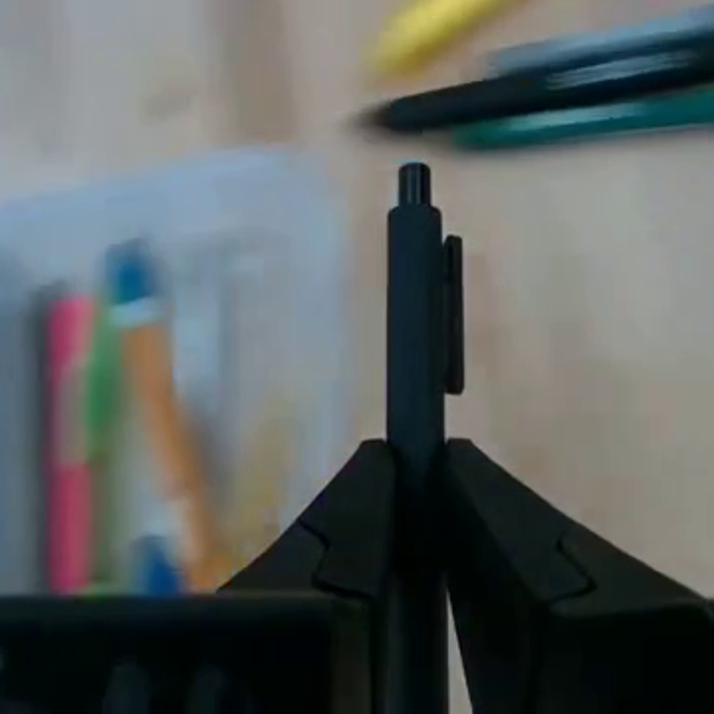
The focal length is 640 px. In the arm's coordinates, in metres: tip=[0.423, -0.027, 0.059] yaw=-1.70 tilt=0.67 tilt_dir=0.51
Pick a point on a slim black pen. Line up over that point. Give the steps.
Slim black pen: pixel (417, 298)
Spot straight below the gripper: (505, 474)
Gap right in the picture: about 0.004 m
Gap up in the picture: about 0.029 m
Picture right, in the arm's axes = (cos(yaw), sin(yaw)) = (cos(-1.70), sin(-1.70)) = (-0.129, -0.992)
Picture up, in the arm's axes = (-sin(yaw), cos(yaw)) = (0.992, -0.129)
Move = gap right * picture right + gap up * picture up = 0.004 * (-0.129, -0.992) + 0.029 * (0.992, -0.129) = (0.028, -0.008) m
New position = tip + move = (0.423, -0.027) + (0.028, -0.008) = (0.451, -0.035) m
Distance to move = sqrt(0.028^2 + (-0.008)^2) = 0.029 m
Lined up before the move (within 0.02 m)? 0.029 >= 0.02, so no
